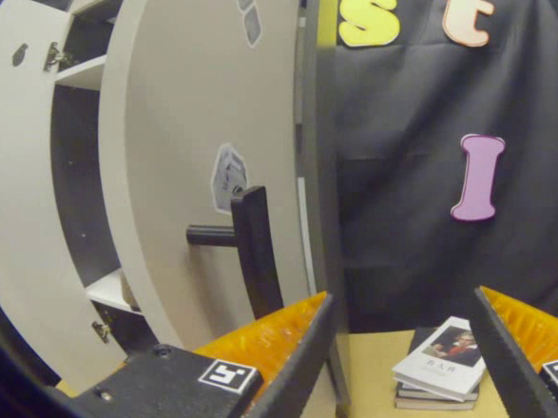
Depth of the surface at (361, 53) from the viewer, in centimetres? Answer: 80.5 centimetres
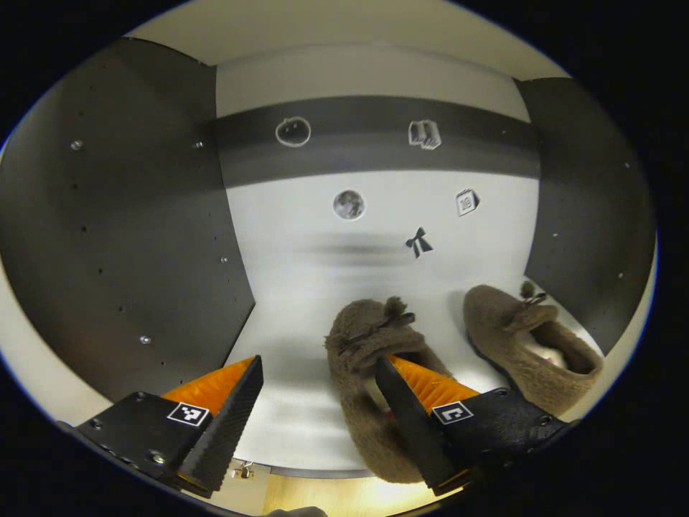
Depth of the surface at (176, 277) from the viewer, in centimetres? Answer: 16.5 centimetres
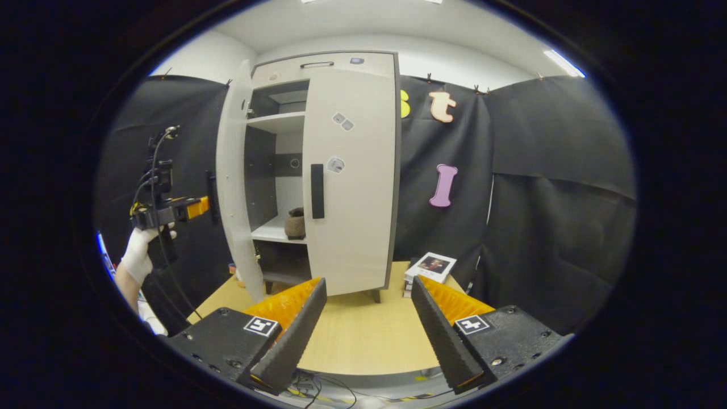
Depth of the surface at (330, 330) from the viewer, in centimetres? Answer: 48.2 centimetres
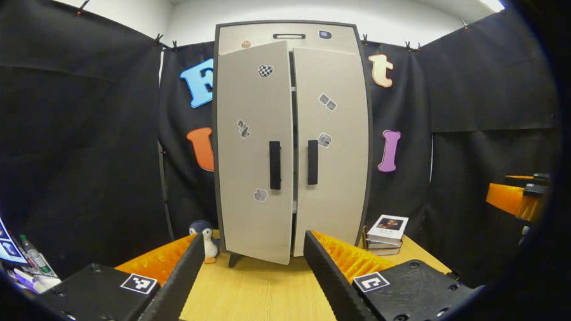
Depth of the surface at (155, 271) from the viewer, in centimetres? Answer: 7.5 centimetres
